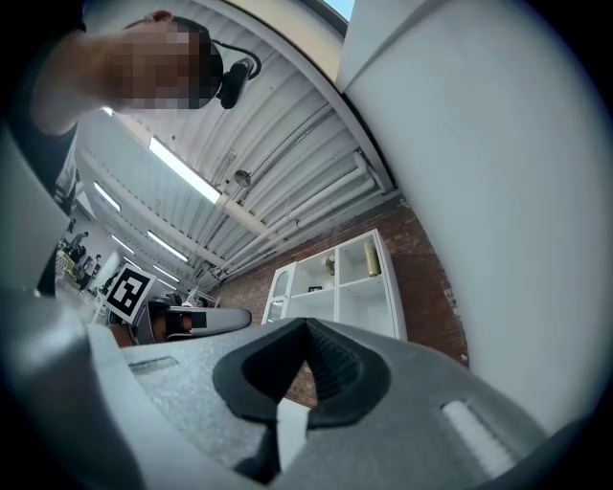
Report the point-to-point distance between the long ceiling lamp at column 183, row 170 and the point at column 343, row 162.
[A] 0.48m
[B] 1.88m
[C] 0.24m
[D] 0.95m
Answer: B
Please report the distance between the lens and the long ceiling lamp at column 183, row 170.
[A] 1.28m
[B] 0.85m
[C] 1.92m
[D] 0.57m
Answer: A
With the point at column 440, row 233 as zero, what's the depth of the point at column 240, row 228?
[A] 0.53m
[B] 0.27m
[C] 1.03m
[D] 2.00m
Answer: D
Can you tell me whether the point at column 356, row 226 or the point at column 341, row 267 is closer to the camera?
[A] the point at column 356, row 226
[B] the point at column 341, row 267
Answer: B
